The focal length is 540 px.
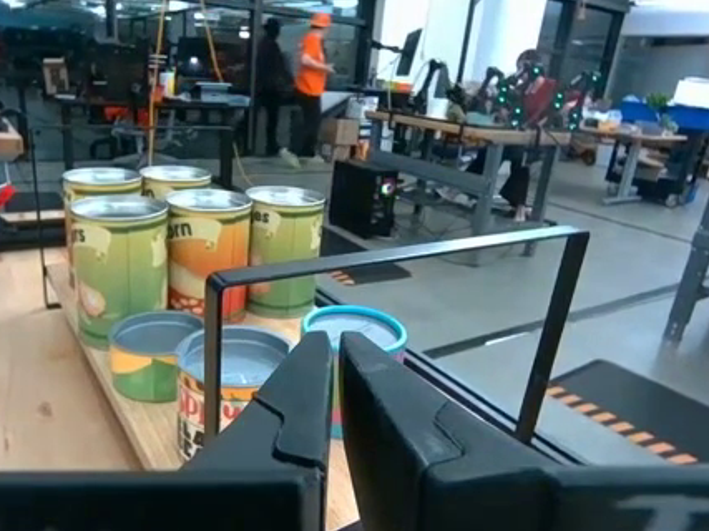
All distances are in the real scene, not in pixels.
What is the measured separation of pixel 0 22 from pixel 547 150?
4.11m

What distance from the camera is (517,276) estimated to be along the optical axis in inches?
136.69

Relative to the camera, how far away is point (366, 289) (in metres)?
3.02

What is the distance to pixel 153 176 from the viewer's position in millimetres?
472

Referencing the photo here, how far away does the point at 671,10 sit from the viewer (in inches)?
200.25

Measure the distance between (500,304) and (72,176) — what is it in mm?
2752

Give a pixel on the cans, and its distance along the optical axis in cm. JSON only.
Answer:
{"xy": [166, 241], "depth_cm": 37.3}

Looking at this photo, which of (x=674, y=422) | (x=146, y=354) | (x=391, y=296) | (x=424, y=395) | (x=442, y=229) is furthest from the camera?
(x=442, y=229)

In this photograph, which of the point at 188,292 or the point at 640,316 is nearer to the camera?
the point at 188,292

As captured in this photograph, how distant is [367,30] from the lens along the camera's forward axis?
5117mm

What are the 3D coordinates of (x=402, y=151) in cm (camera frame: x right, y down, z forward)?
(36.3, -89.6, 436.2)

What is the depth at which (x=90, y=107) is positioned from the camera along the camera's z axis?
4207 mm

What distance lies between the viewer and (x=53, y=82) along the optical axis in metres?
4.00

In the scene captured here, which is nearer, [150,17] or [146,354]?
[146,354]

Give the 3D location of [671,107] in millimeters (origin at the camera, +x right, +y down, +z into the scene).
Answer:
(2520, -1270, 4644)

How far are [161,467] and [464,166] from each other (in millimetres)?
3990

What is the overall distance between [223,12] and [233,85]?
605mm

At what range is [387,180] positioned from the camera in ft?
13.75
